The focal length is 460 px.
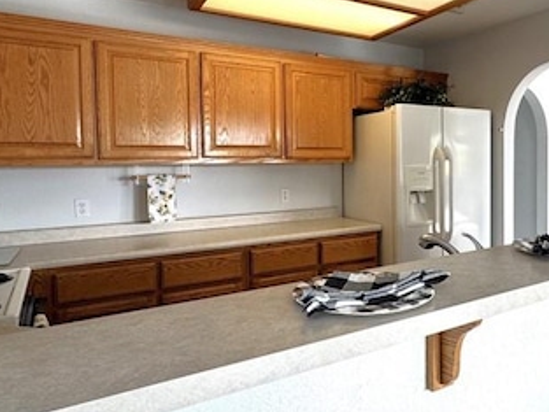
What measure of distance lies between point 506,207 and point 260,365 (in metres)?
3.42

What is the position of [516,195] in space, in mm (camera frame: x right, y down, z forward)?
(2801, -121, 4911)

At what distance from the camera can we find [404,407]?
998 mm

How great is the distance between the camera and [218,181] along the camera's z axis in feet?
11.6

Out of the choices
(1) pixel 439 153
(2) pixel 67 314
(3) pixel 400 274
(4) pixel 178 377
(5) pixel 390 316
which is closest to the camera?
(4) pixel 178 377

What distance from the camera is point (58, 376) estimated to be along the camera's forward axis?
706mm

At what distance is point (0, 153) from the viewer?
2.80 metres

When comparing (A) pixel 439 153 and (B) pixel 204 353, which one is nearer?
(B) pixel 204 353

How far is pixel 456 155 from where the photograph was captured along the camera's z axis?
10.7ft

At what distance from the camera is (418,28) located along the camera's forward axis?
11.7 feet

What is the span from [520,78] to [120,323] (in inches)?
132

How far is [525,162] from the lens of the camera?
481 centimetres

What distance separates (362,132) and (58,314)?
7.36 ft

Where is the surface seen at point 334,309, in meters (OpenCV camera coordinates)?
(0.12, 0.19, 0.86)

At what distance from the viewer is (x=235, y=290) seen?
117 inches

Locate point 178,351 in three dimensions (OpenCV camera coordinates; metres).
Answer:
(-0.13, 0.21, 0.75)

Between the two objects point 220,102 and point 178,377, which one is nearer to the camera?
point 178,377

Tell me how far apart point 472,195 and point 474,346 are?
253 cm

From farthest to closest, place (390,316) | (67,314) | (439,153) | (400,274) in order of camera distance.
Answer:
(439,153)
(67,314)
(400,274)
(390,316)

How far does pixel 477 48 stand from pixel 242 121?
2.07m

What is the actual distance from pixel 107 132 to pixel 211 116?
0.61 meters

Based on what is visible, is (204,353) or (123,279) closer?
(204,353)

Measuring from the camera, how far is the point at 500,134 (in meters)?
3.43
